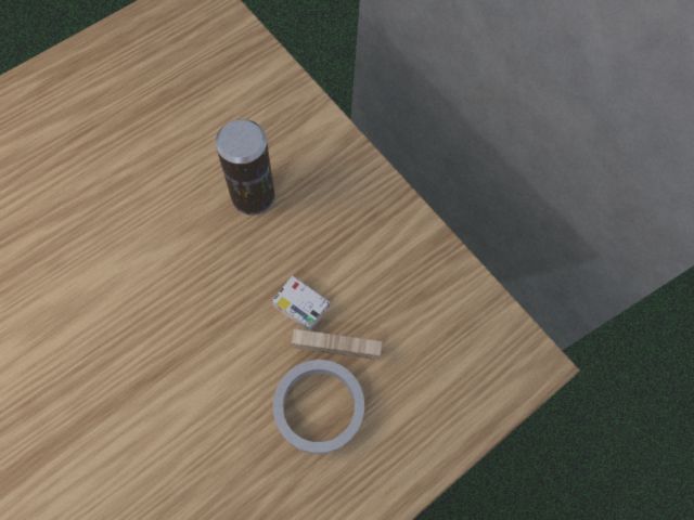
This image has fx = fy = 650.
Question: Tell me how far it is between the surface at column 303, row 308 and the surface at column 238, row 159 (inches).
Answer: 7 inches.

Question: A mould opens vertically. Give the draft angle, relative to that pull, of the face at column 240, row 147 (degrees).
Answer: 90°.

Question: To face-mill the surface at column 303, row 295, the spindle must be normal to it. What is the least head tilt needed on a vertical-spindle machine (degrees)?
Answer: 0°.

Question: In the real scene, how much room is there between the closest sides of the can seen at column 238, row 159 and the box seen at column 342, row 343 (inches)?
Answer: 6 inches.

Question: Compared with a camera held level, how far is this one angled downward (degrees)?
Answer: 69°.

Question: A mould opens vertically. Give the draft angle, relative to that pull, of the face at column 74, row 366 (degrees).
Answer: 90°.

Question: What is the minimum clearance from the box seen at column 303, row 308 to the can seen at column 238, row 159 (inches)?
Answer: 4 inches.

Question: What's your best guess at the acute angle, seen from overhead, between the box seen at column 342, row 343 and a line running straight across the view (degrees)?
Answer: 8°.

